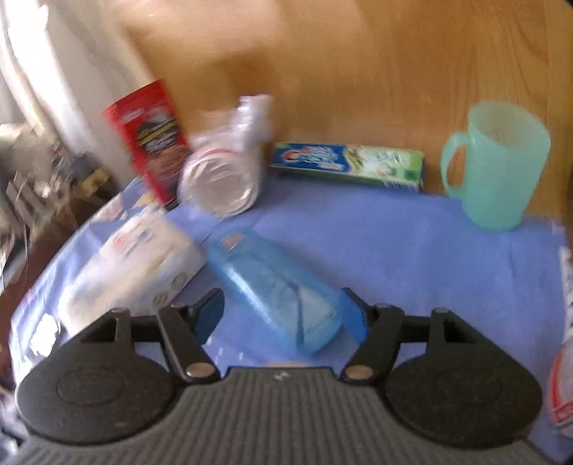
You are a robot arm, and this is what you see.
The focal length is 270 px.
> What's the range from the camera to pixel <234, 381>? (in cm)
5.3 centimeters
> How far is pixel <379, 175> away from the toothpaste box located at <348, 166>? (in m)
0.041 meters
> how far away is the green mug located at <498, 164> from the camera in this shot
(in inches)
6.9 inches
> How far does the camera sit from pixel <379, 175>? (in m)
0.278 meters
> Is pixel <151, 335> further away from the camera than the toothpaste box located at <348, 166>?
no
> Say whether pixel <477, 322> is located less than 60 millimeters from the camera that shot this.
no
